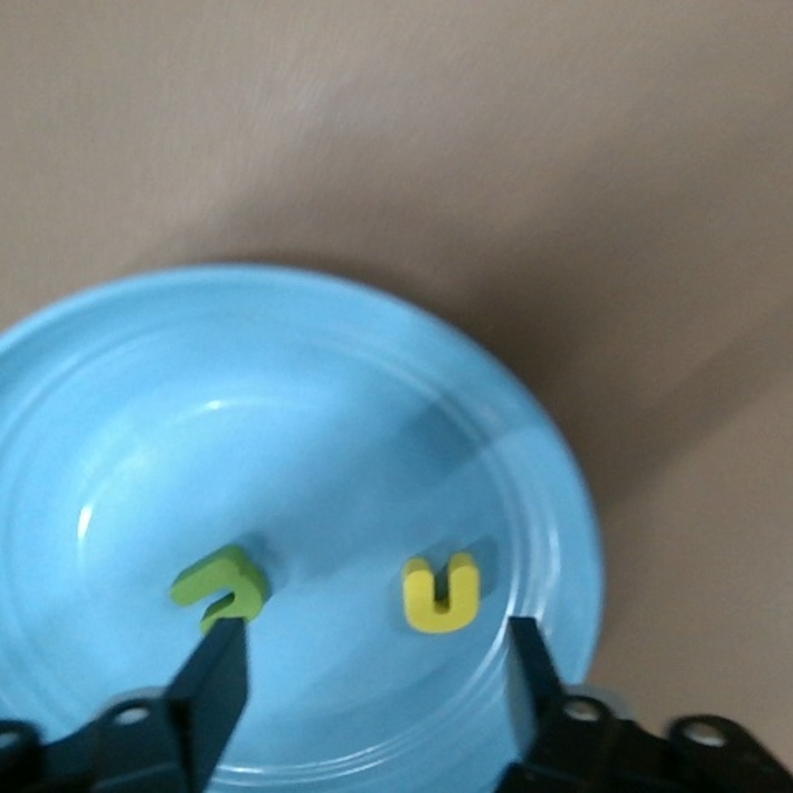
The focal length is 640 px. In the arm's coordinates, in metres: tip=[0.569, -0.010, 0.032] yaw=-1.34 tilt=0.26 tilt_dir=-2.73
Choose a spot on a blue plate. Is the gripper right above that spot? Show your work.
Blue plate: at (288, 413)
Where the gripper would land: (376, 569)
Error right in the image ≈ -0.023 m
Error up in the image ≈ 0.051 m
Image right, in the arm's axes = (cos(yaw), sin(yaw)) = (cos(-1.34), sin(-1.34)) = (0.229, -0.973)
Image up, in the arm's axes = (-sin(yaw), cos(yaw)) = (0.973, 0.229)
Move = error right · image right + error up · image up = -0.023 · (0.229, -0.973) + 0.051 · (0.973, 0.229) = (0.044, 0.034) m
New position = tip + move = (0.569, -0.010) + (0.044, 0.034) = (0.613, 0.024) m
Length of the move = √(0.044² + 0.034²) = 0.056 m
Lined up (within 0.02 m)? 0.056 ≥ 0.02, so no
